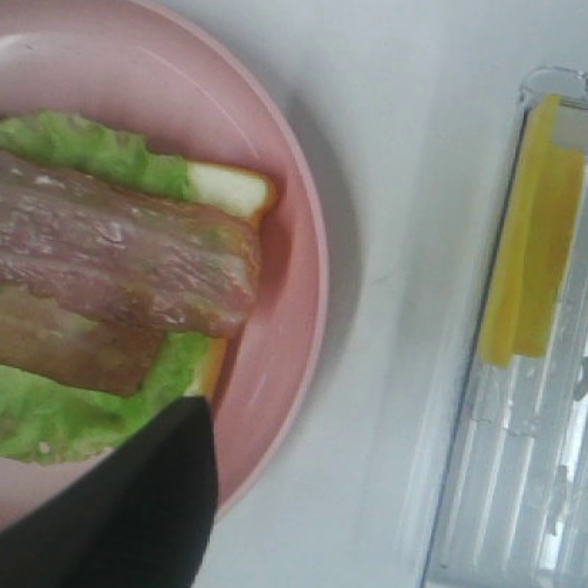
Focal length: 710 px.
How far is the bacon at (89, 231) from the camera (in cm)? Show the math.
Real size ≈ 4.4 cm
Edges: (66, 309), (104, 183)
Size in the image = √((104 − 66)² + (309 − 183)²) = 132 px
Depth = focal length × real size ÷ size in the image = 710 × 4.4 ÷ 132 = 23.7 cm
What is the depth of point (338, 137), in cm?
27.6
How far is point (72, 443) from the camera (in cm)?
24.0
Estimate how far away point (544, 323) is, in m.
0.28
